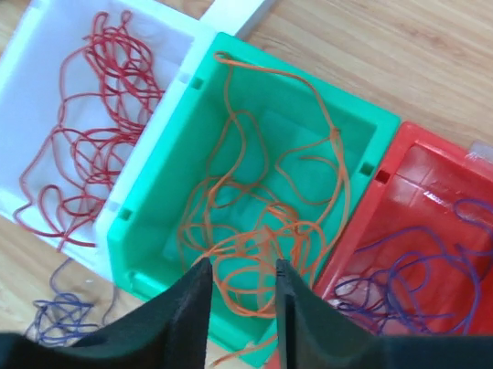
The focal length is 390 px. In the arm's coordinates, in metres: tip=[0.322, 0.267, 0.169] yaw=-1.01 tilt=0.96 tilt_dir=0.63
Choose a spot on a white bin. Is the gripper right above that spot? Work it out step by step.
White bin: at (12, 118)
Going straight down, the gripper lands at: (273, 260)
Error right in the picture ≈ -0.176 m
Error up in the picture ≈ 0.098 m
Picture right, in the arm's axes = (cos(yaw), sin(yaw)) = (cos(-1.01), sin(-1.01)) = (0.532, -0.847)
Picture up, in the arm's axes = (-sin(yaw), cos(yaw)) = (0.847, 0.532)
Move = error right × picture right + error up × picture up = -0.176 × (0.532, -0.847) + 0.098 × (0.847, 0.532) = (-0.011, 0.201) m
Goal = tip + move = (0.322, 0.267) + (-0.011, 0.201) = (0.311, 0.468) m
Length of the move = √((-0.011)² + 0.201²) = 0.201 m
Lined up (within 0.02 m)? 0.201 ≥ 0.02, so no
